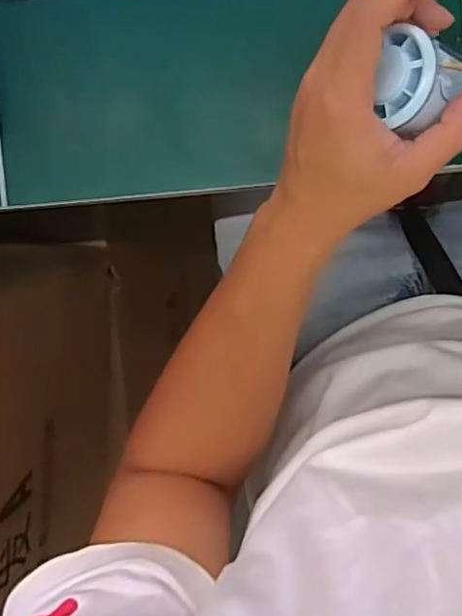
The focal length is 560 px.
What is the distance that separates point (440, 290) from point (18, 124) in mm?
345

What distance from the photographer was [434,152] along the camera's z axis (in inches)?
10.44

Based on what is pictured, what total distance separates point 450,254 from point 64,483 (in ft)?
1.497

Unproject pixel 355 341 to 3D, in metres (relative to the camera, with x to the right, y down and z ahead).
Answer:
(0.101, 0.024, 0.447)

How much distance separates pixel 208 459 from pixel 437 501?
14.7cm

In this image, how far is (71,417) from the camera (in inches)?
25.61

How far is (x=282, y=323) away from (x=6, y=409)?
300 mm

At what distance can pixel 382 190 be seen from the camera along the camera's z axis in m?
0.274

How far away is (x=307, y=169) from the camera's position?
0.278 meters

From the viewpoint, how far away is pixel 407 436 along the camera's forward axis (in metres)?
0.317

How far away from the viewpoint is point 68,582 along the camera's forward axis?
31.7 cm

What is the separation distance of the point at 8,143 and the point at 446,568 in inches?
14.41

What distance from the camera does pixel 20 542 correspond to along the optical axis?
0.603m

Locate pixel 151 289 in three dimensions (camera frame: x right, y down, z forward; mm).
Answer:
(-90, -30, 724)

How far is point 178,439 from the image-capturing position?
37.9 cm

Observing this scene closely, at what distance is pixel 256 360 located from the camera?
34.9 cm

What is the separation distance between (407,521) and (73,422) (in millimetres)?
453

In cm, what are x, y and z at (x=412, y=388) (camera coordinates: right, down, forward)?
(12.0, 5.0, 36.7)
